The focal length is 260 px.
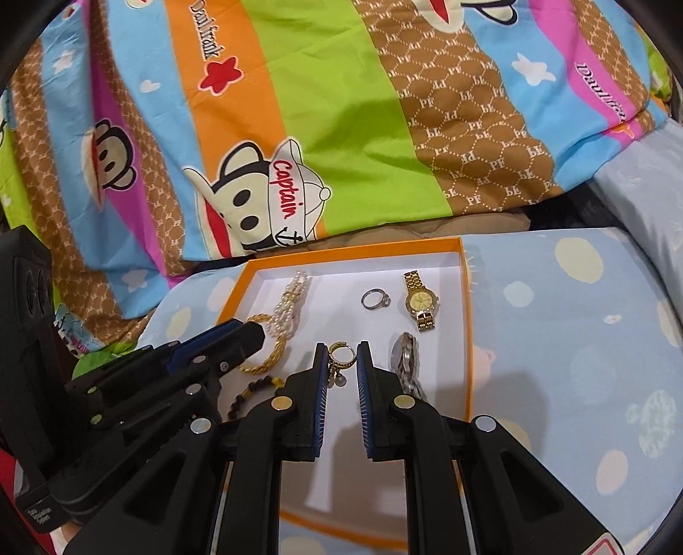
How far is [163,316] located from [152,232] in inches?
9.15

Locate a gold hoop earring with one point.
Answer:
(340,357)

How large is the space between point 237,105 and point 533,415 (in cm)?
45.6

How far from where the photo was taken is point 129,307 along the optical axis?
0.453 metres

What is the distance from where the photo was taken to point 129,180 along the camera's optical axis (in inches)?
16.09

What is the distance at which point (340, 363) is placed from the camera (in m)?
0.126

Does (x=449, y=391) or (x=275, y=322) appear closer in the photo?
(x=449, y=391)

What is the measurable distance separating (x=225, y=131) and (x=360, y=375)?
368mm

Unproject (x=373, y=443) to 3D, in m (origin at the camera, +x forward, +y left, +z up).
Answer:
(0.067, -0.009, -0.045)

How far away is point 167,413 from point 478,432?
103mm

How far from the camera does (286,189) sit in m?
0.335

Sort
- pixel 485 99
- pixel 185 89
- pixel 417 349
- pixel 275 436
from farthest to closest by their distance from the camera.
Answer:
pixel 185 89
pixel 485 99
pixel 417 349
pixel 275 436

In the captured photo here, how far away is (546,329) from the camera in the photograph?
0.467 ft

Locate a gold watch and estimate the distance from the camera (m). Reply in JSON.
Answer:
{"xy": [419, 304], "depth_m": 0.185}

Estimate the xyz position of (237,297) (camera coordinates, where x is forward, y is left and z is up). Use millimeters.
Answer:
(249, 105, -10)

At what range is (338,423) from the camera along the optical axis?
0.531 feet

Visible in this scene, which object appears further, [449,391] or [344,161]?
[344,161]

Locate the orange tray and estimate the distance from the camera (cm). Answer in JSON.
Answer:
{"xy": [468, 324], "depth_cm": 15.1}

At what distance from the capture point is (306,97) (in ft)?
0.887

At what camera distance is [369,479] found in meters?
0.131
